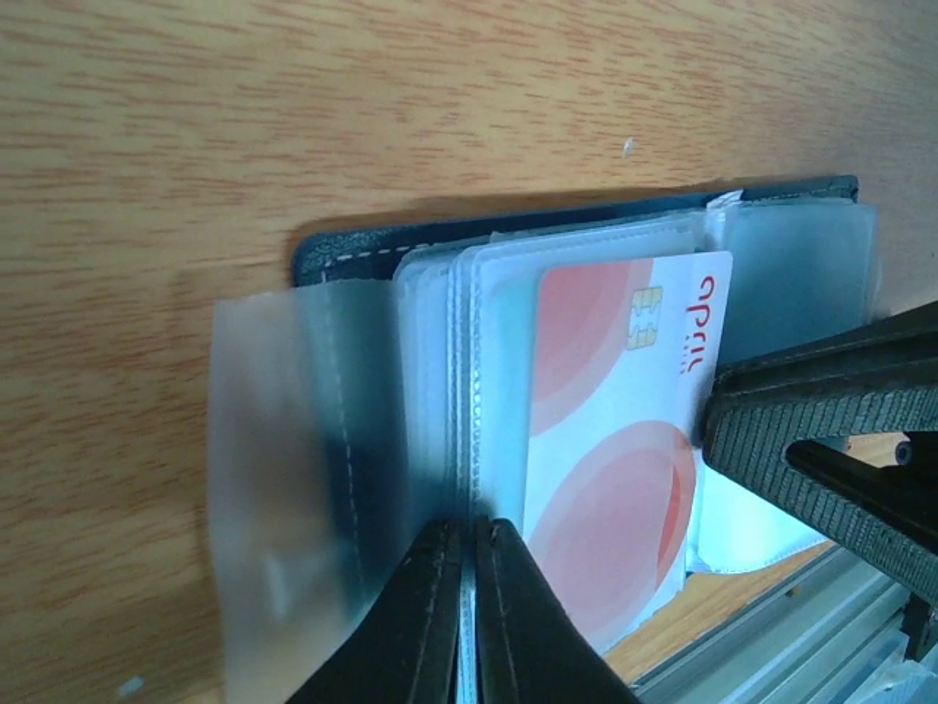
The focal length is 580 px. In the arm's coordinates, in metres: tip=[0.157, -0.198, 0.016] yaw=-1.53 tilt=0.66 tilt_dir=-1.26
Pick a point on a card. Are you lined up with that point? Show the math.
Card: at (616, 440)
Spot straight below the gripper: (468, 551)
Error right in the image ≈ 0.032 m
Error up in the image ≈ 0.013 m
Image right, in the arm's axes = (cos(yaw), sin(yaw)) = (cos(-1.53), sin(-1.53)) = (0.041, -0.999)
Image up, in the arm's axes = (-sin(yaw), cos(yaw)) = (0.999, 0.041)
Move = error right × image right + error up × image up = 0.032 × (0.041, -0.999) + 0.013 × (0.999, 0.041) = (0.014, -0.031) m
Goal = tip + move = (0.157, -0.198) + (0.014, -0.031) = (0.171, -0.229) m
Distance to move = √(0.014² + (-0.031)²) = 0.034 m
Lined up (within 0.02 m)? 0.034 ≥ 0.02, so no
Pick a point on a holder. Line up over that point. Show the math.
Holder: at (352, 253)
Spot straight below the gripper: (468, 551)
Error right in the image ≈ -0.014 m
Error up in the image ≈ 0.050 m
Image right, in the arm's axes = (cos(yaw), sin(yaw)) = (cos(-1.53), sin(-1.53)) = (0.041, -0.999)
Image up, in the arm's axes = (-sin(yaw), cos(yaw)) = (0.999, 0.041)
Move = error right × image right + error up × image up = -0.014 × (0.041, -0.999) + 0.050 × (0.999, 0.041) = (0.049, 0.016) m
Goal = tip + move = (0.157, -0.198) + (0.049, 0.016) = (0.206, -0.182) m
Distance to move = √(0.049² + 0.016²) = 0.052 m
Lined up before the move (within 0.02 m)? 0.052 ≥ 0.02, so no
